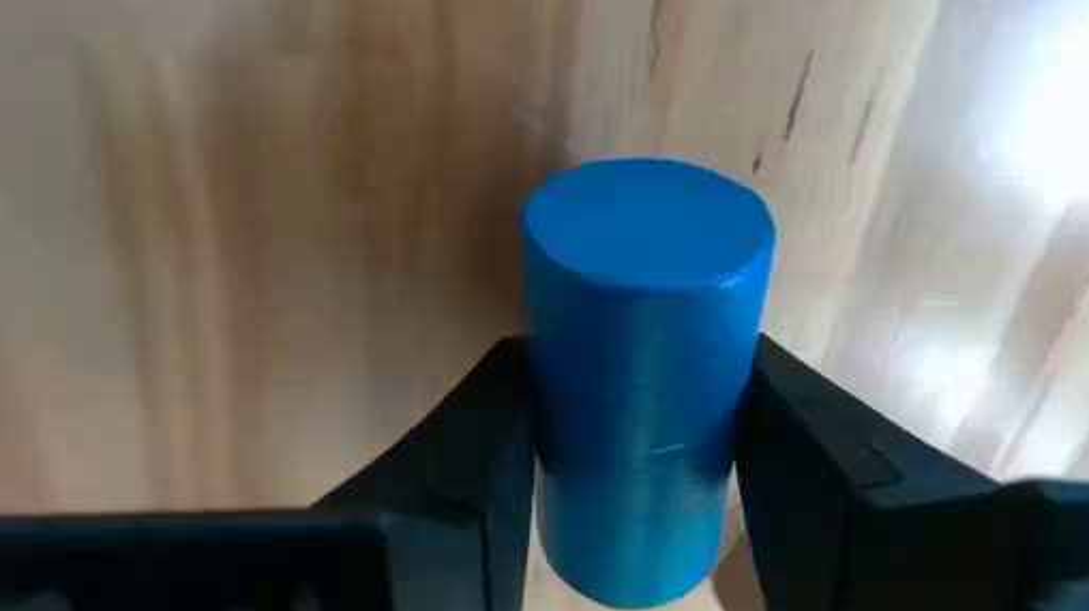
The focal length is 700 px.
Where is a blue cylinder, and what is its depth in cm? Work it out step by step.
Position in the image: (648, 232)
Edges: (534, 383), (744, 383)
Apparent size = 744 - 534 = 210 px
Physical size ~ 2.6 cm
Depth = focal length * physical size / apparent size = 700 * 2.6 / 210 = 8.7 cm
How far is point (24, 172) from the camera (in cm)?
8.6
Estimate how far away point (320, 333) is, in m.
0.11
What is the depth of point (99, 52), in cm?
8.2
